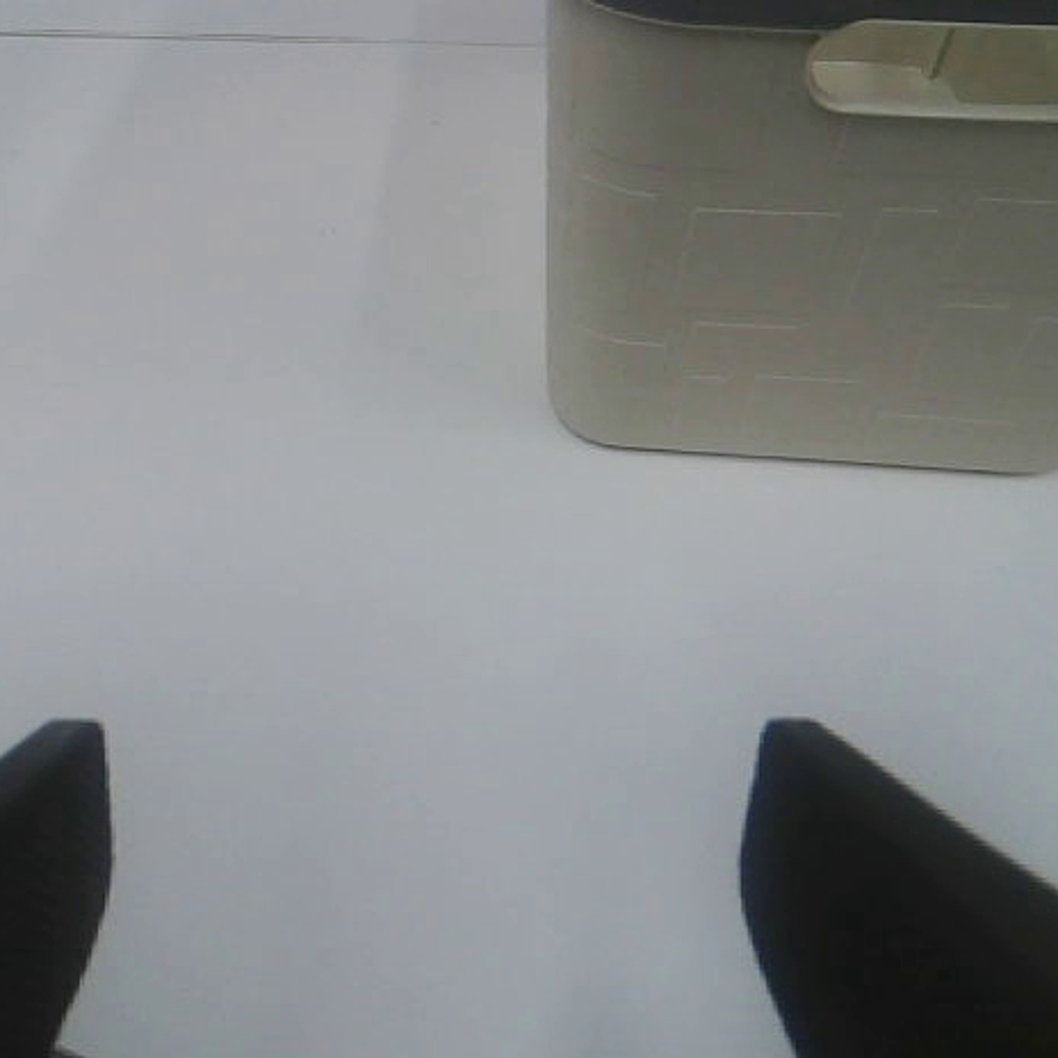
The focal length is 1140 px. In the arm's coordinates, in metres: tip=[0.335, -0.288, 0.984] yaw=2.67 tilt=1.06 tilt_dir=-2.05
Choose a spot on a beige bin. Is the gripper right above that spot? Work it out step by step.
Beige bin: pixel (837, 299)
Where the gripper would land: below the image
Offset right in the image ≈ 0.150 m
Offset up in the image ≈ 0.257 m
Image right, in the arm's axes = (cos(yaw), sin(yaw)) = (cos(2.67), sin(2.67)) = (-0.891, 0.454)
Image up, in the arm's axes = (-sin(yaw), cos(yaw)) = (-0.454, -0.891)
Move = offset right · image right + offset up · image up = 0.150 · (-0.891, 0.454) + 0.257 · (-0.454, -0.891) = (-0.250, -0.161) m
Target = tip + move = (0.335, -0.288) + (-0.250, -0.161) = (0.085, -0.449) m
Length of the move = √((-0.250)² + (-0.161)²) = 0.297 m
Lined up (within 0.02 m)? 0.297 ≥ 0.02, so no
